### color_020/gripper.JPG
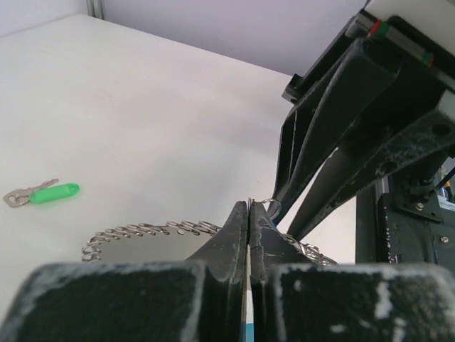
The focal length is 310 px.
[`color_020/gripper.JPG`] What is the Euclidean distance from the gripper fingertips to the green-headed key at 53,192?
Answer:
Roughly 28.9cm
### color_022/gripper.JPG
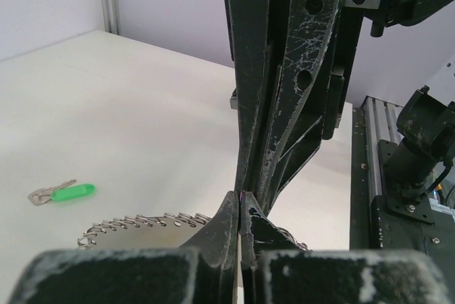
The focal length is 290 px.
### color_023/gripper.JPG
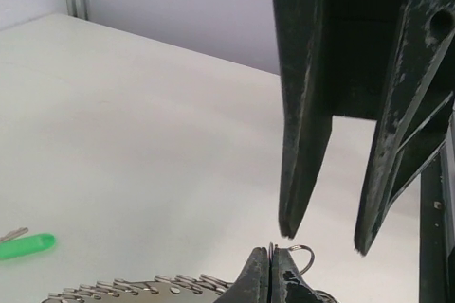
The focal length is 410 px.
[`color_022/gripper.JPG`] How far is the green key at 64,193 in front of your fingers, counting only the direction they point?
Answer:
Roughly 11.5cm
